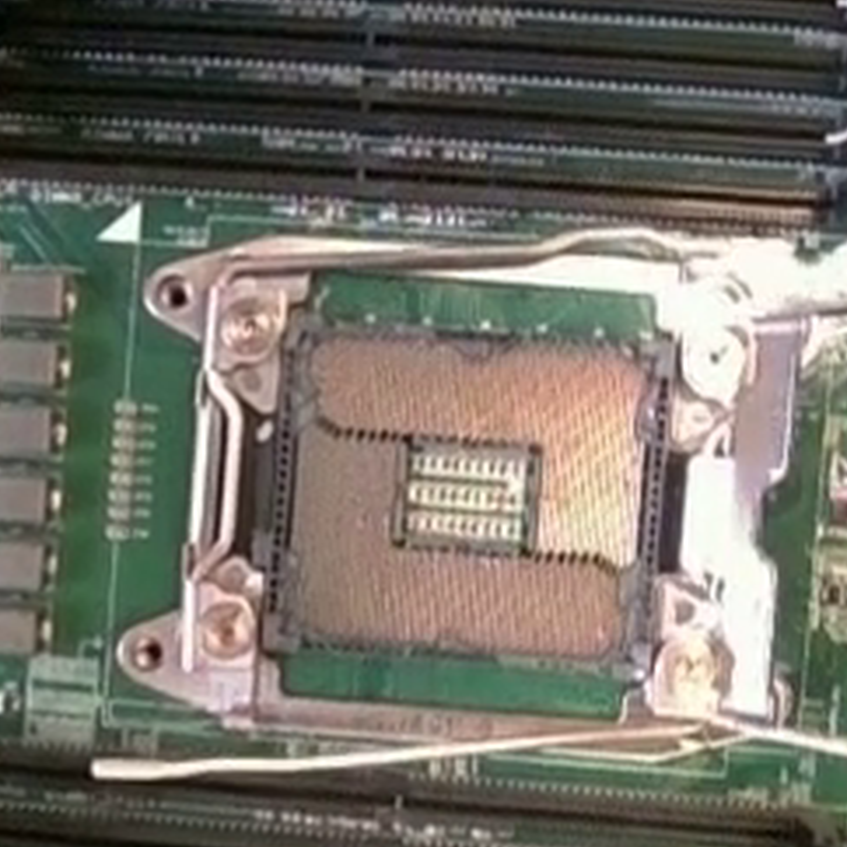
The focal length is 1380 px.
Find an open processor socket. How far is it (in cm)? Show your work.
Location: (449, 505)
Edge pixels: (657, 725), (693, 257)
Size in the image = √((693 − 657)² + (725 − 257)²) = 469 px
Real size ≈ 7.0 cm
Depth = focal length × real size / size in the image = 1380 × 7.0 / 469 = 20.6 cm
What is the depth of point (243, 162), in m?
0.210
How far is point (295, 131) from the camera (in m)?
0.212
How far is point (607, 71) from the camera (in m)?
0.206
